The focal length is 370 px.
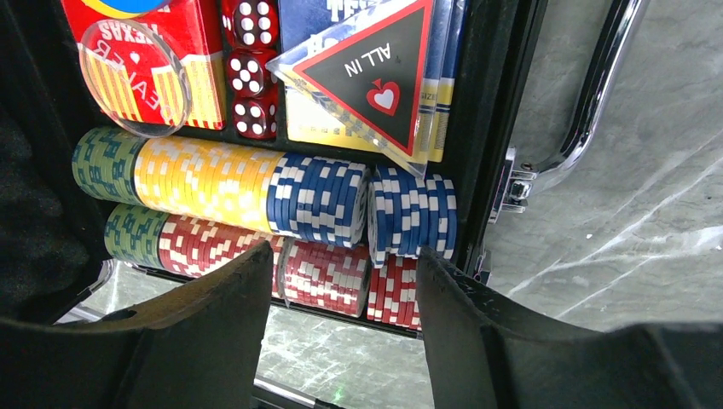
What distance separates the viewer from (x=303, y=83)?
5.25 inches

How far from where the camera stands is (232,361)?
10.0 centimetres

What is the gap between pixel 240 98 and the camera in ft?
0.510

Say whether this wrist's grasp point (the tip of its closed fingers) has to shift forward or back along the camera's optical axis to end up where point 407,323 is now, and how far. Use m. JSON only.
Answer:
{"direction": "forward", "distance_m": 0.024}

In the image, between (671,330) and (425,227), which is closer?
(671,330)

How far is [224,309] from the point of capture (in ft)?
0.306

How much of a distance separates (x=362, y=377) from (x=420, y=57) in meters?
0.255

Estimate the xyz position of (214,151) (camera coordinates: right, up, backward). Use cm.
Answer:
(-6.6, 2.5, -16.5)

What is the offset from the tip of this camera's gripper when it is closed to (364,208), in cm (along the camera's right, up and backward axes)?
(0.8, 1.7, -0.8)

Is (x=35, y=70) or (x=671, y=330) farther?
(x=35, y=70)

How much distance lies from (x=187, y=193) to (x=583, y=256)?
19.4 centimetres

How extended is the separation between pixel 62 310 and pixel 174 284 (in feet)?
0.292

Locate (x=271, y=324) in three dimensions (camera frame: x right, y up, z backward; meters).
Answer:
(-0.069, -0.092, -0.286)

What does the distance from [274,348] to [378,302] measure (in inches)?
6.77

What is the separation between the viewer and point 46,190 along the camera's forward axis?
190 mm

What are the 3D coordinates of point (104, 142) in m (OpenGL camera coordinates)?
(-0.122, 0.030, -0.173)

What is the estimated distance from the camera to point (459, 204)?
0.143 m

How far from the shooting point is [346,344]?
274 millimetres

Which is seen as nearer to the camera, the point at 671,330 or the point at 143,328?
the point at 671,330

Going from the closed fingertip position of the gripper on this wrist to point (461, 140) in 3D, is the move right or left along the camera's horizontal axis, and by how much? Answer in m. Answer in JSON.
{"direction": "right", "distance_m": 0.044}

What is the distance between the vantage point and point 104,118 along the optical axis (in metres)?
0.180

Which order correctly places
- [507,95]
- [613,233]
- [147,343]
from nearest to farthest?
[147,343] → [507,95] → [613,233]

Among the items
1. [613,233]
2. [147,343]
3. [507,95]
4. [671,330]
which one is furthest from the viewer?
[613,233]

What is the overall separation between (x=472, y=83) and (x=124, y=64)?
14.3 cm

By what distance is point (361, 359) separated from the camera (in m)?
0.279

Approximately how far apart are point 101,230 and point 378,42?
0.608 ft

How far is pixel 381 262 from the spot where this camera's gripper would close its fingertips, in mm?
19
